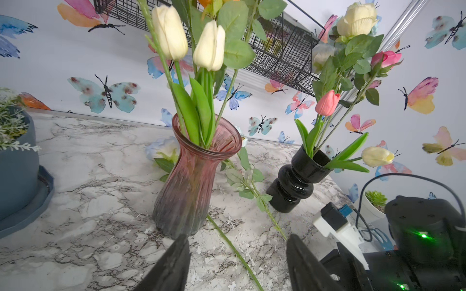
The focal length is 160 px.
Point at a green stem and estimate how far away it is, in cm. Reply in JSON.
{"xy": [222, 234], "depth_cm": 34.4}
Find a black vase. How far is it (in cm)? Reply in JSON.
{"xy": [292, 187], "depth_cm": 43.4}
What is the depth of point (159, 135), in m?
0.498
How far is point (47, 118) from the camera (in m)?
0.382
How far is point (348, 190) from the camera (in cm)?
77.5
